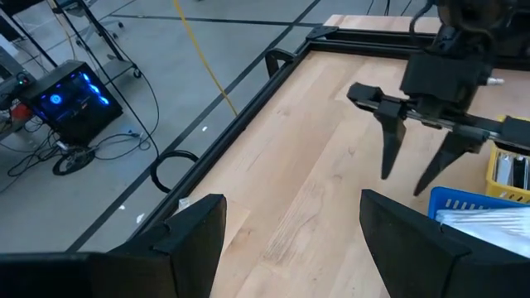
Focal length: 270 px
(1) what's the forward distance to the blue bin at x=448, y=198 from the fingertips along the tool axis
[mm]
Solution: 156 millimetres
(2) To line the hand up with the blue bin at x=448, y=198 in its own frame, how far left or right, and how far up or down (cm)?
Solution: right: 18.4 centimetres, down: 8.9 centimetres
